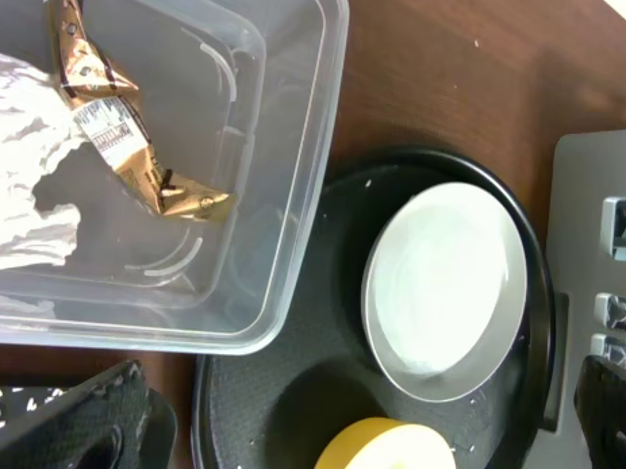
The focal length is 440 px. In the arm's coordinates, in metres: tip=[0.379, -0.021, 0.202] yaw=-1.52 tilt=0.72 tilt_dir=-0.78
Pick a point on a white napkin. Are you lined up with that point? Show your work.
White napkin: pixel (3, 135)
Spot straight below the gripper: (182, 281)
Offset right in the picture ~ -0.083 m
Offset up in the picture ~ 0.074 m
Picture right, in the arm's axes = (cos(yaw), sin(yaw)) = (cos(-1.52), sin(-1.52)) = (0.051, -0.999)
Picture up, in the arm's axes = (-sin(yaw), cos(yaw)) = (0.999, 0.051)
Move = offset right * picture right + offset up * picture up = -0.083 * (0.051, -0.999) + 0.074 * (0.999, 0.051) = (0.070, 0.087) m
Target = tip + move = (0.379, -0.021) + (0.070, 0.087) = (0.449, 0.066) m
Length of the move = sqrt(0.070**2 + 0.087**2) = 0.112 m
Lined up (within 0.02 m)? 0.112 >= 0.02, so no
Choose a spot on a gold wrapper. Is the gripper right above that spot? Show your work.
Gold wrapper: pixel (99, 91)
Spot straight below the gripper: (182, 281)
Offset right in the picture ~ -0.046 m
Offset up in the picture ~ 0.100 m
Picture right, in the arm's axes = (cos(yaw), sin(yaw)) = (cos(-1.52), sin(-1.52)) = (0.051, -0.999)
Picture up, in the arm's axes = (-sin(yaw), cos(yaw)) = (0.999, 0.051)
Move = offset right * picture right + offset up * picture up = -0.046 * (0.051, -0.999) + 0.100 * (0.999, 0.051) = (0.098, 0.051) m
Target = tip + move = (0.379, -0.021) + (0.098, 0.051) = (0.477, 0.030) m
Length of the move = sqrt(0.098**2 + 0.051**2) = 0.110 m
Lined up (within 0.02 m)? 0.110 >= 0.02, so no
